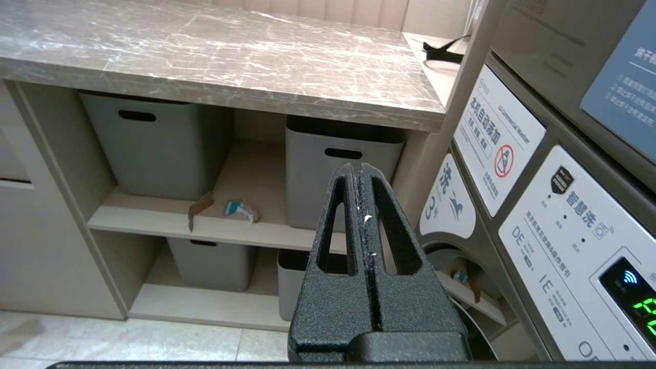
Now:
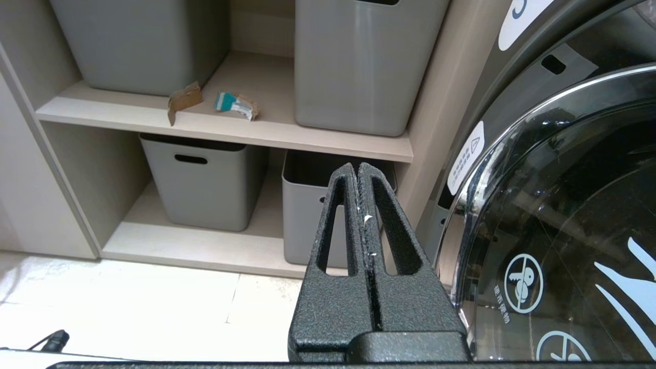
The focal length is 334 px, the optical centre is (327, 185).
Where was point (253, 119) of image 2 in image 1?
[254, 221]
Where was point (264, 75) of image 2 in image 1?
[262, 171]
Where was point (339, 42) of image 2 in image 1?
[319, 179]
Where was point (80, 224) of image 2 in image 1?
[113, 295]
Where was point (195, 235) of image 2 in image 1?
[205, 295]
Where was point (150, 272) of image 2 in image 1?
[168, 330]
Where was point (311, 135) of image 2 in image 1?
[299, 235]
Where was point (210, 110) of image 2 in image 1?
[220, 214]
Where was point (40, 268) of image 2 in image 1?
[78, 328]
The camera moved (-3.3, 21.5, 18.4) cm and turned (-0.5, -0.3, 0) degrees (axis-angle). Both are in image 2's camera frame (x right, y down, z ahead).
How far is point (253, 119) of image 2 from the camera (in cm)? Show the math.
Match in image 1: (254, 221)
Lens distortion: small
With the camera's turn undone = (254, 221) rotated by (0.5, 0.3, 0) degrees = (256, 218)
Parallax in y = 218 - 119 = 99 px
Pixels from centre = 218 - 185 = 33 px
Depth = (focal length · move down - pixels from centre · move ahead) / parallax = (334 · 21.5 - 33 · 18.4) / 99 = (7181 - 607.2) / 99 = 6573.8 / 99 = 66.4 cm
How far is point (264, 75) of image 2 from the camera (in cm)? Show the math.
Match in image 1: (262, 171)
Lens distortion: small
With the camera's turn undone = (262, 171) rotated by (0.5, 0.3, 0) degrees = (264, 168)
Parallax in y = 168 - 75 = 93 px
Pixels from centre = 168 - 185 = -17 px
Depth = (focal length · move down - pixels from centre · move ahead) / parallax = (334 · 21.5 - (-17) · 18.4) / 93 = (7181 - (-312.8)) / 93 = 7493.8 / 93 = 80.6 cm
